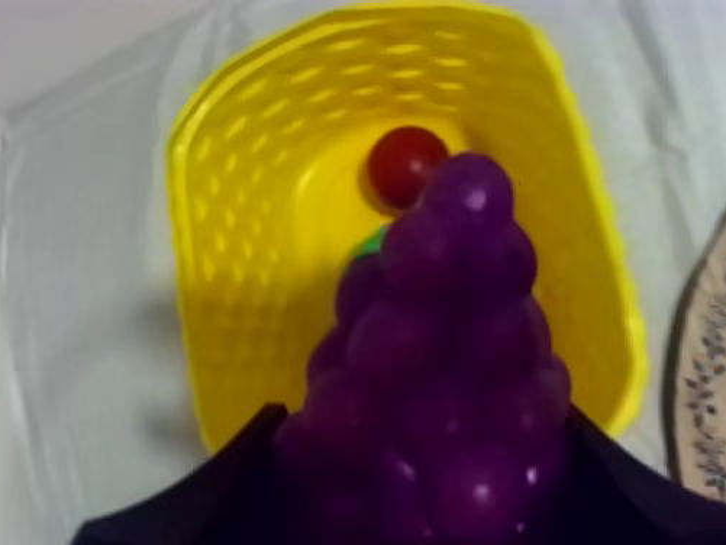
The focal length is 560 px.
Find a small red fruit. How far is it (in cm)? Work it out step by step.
Location: (406, 164)
Edges: (378, 196), (426, 129)
Span in pixels = sqrt((426 - 378)^2 + (196 - 129)^2) = 82 px
Actual span: about 4.8 cm
Distance = focal length * actual span / span in pixels = 560 * 4.8 / 82 = 32.8 cm
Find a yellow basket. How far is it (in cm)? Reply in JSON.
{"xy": [251, 218], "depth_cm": 32.3}
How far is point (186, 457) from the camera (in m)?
0.36
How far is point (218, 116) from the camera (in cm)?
27.9
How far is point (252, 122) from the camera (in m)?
0.30
